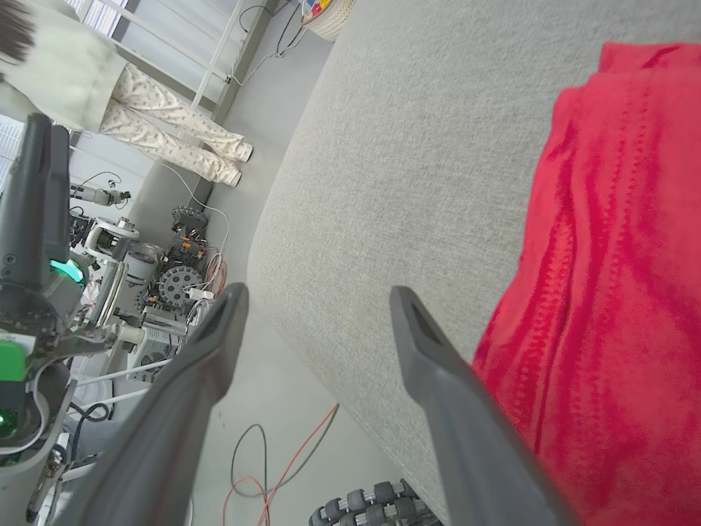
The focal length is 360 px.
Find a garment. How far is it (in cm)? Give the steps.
Position in the image: (142, 99)
Opposite edges: (112, 96), (247, 158)
Size in pixels = √((247 - 112)² + (158 - 96)²) = 149 px
Actual size ≈ 75.4 cm
Distance from the camera = focal length · actual size / size in pixels = 360 · 75.4 / 149 = 182.2 cm
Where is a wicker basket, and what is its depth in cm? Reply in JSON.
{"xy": [327, 23], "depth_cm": 140.5}
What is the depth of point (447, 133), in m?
0.23
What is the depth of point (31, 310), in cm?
18.6
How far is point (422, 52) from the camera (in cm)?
28.0
